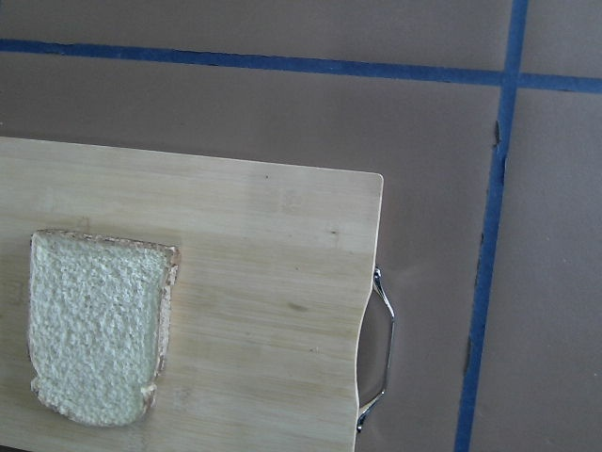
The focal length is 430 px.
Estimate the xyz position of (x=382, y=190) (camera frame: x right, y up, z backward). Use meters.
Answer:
(0.058, 0.024, -0.313)

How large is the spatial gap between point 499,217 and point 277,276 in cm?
16.2

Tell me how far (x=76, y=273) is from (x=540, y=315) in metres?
0.33

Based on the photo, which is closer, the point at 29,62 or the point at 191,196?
the point at 191,196

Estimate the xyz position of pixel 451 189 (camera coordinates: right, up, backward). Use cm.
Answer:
(10.6, 2.5, -30.9)

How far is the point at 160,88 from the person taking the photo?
0.34 meters

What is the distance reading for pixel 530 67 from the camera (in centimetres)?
30.2

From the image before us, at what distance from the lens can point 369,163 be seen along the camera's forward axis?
0.32 m

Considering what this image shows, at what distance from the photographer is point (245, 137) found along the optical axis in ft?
1.08

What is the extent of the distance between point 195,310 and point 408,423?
17.5cm

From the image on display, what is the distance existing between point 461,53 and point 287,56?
0.410 ft

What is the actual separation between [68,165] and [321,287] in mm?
213

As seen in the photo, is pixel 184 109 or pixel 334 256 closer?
pixel 334 256

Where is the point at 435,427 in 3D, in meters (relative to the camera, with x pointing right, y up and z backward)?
(0.095, -0.146, -0.311)

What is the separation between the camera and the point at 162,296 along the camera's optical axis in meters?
0.31

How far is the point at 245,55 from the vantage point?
328mm

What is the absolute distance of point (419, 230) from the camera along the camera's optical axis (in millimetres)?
312

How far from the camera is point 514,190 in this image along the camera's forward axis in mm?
304

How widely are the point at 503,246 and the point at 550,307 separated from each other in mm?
53

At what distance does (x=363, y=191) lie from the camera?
0.30 m

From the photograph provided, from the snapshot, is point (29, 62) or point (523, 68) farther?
point (29, 62)
